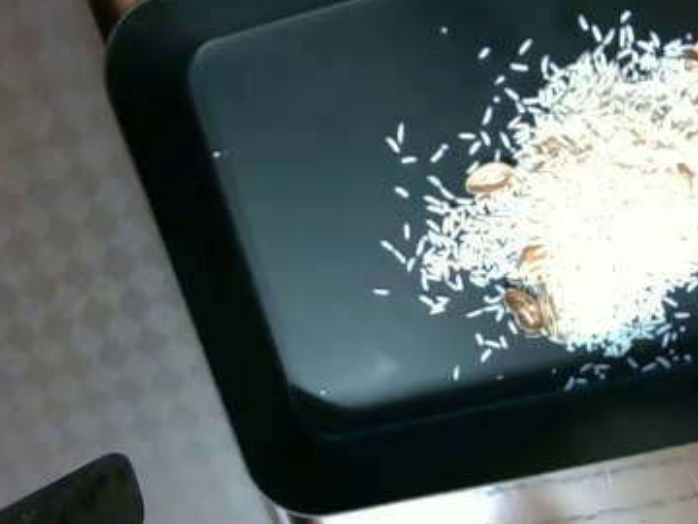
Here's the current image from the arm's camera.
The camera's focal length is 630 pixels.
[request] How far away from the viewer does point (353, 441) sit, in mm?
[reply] 269 millimeters
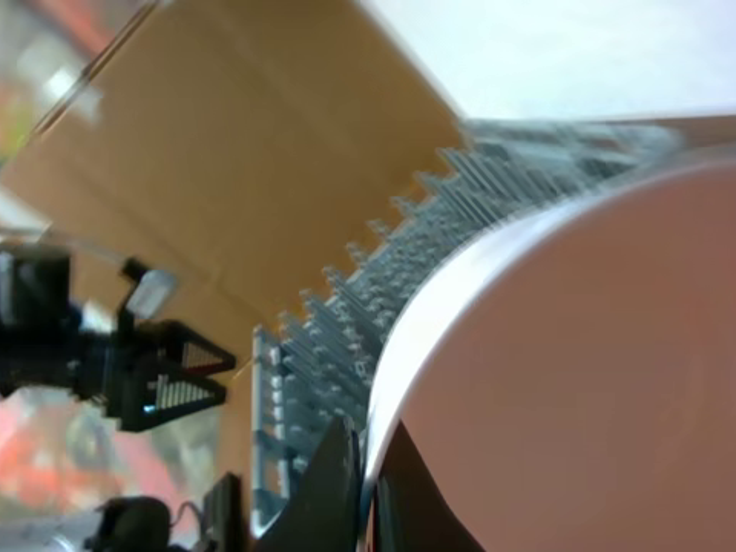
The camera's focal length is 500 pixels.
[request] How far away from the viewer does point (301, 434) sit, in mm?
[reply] 599 millimeters
